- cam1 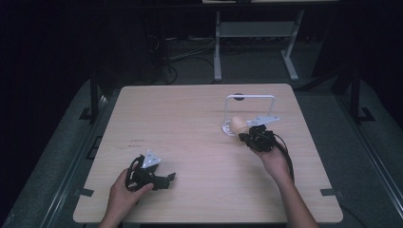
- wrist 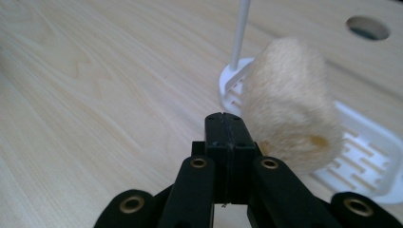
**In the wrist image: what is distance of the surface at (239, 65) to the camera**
0.198 meters, roughly.

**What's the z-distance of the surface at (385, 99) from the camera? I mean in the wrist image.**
Close to 0.194 meters.

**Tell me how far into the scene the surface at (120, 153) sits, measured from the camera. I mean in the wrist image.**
About 0.172 meters.

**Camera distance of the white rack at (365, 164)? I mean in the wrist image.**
Roughly 0.161 meters from the viewpoint.

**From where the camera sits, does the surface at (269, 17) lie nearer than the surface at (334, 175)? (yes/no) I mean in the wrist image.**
No

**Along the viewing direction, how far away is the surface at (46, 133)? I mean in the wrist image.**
Maybe 0.182 meters.

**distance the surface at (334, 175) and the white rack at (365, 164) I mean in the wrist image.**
The distance is about 0.028 meters.

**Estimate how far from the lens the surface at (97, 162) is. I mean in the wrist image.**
Close to 0.168 meters.

